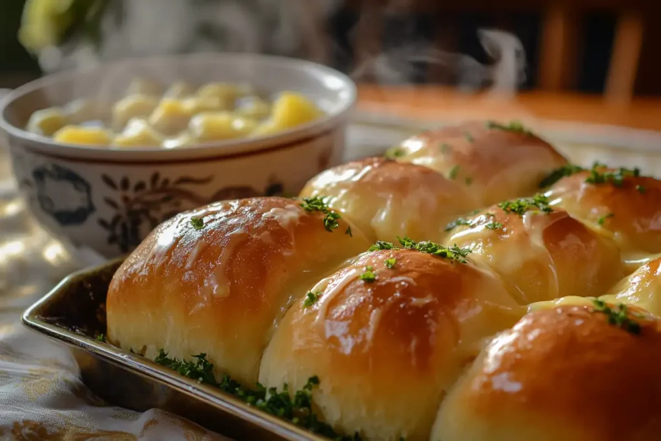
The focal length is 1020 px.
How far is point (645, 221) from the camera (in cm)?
33.2
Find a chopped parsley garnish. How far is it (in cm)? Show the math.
Position in the image: (437, 249)
Opposite edges: (399, 241), (467, 255)
Size in the image = sqrt((467 - 399)^2 + (255 - 241)^2) = 69 px
Physical size: about 2.1 cm
Depth = focal length * physical size / size in the image = 1020 * 2.1 / 69 = 31.0 cm
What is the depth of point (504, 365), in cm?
26.7
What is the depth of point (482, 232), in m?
0.318
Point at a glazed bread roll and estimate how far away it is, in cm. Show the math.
Position in the image: (224, 280)
Opposite edges: (108, 334), (348, 223)
Size in the image = sqrt((348 - 108)^2 + (334 - 223)^2) = 264 px
Physical size: about 8.1 cm
Depth = focal length * physical size / size in the image = 1020 * 8.1 / 264 = 31.3 cm
